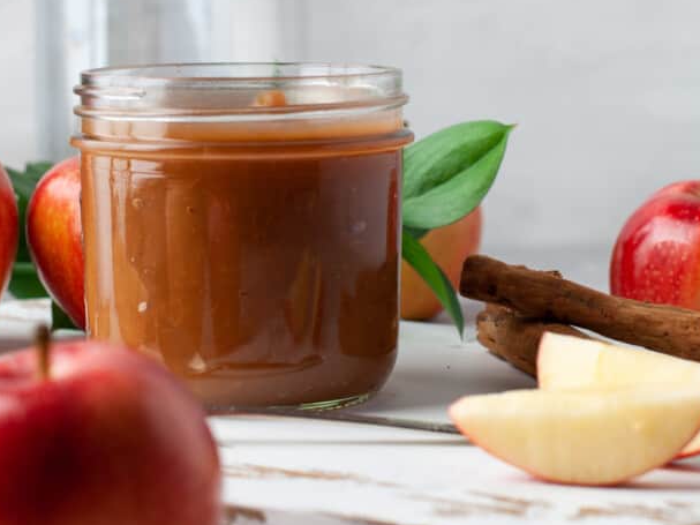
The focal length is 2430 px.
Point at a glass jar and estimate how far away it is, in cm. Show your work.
Location: (248, 225)
Edge pixels: (157, 67), (347, 402)
Apparent size = √((347 − 157)² + (402 − 67)²) = 385 px
True size ≈ 11.2 cm
Depth = focal length × true size / apparent size = 2430 × 11.2 / 385 = 70.7 cm
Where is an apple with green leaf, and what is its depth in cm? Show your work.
Location: (445, 211)
Edge pixels: (418, 319), (468, 122)
Apparent size = √((468 − 418)² + (319 − 122)²) = 203 px
True size ≈ 6.9 cm
Depth = focal length × true size / apparent size = 2430 × 6.9 / 203 = 82.6 cm
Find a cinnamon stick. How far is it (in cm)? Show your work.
Location: (514, 337)
Edge pixels: (478, 327), (586, 337)
Apparent size = √((586 − 478)² + (337 − 327)²) = 108 px
True size ≈ 3.4 cm
Depth = focal length × true size / apparent size = 2430 × 3.4 / 108 = 76.5 cm
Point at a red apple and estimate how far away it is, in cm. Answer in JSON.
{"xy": [57, 504], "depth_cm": 54.5}
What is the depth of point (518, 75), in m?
1.102
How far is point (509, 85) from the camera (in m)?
1.103
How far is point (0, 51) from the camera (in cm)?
110.3
